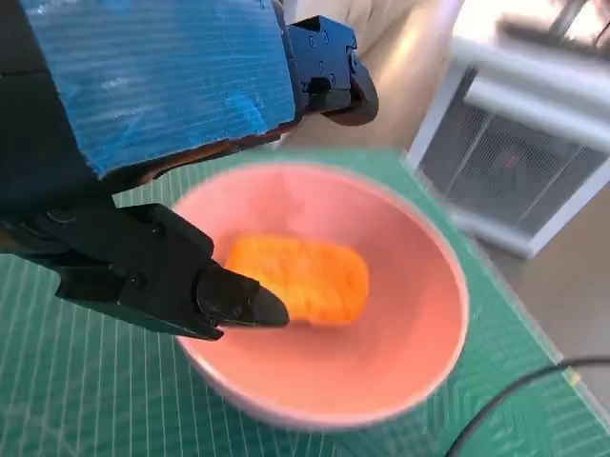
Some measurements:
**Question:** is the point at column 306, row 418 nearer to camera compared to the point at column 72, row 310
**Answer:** Yes

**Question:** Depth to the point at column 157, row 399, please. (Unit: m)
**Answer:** Approximately 0.254 m

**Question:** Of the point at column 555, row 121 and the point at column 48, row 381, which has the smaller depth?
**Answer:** The point at column 48, row 381

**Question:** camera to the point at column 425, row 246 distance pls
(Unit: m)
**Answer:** Approximately 0.289 m

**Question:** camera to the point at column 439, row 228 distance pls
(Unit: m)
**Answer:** Approximately 0.460 m

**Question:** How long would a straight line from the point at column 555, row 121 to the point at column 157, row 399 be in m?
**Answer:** Approximately 1.084 m

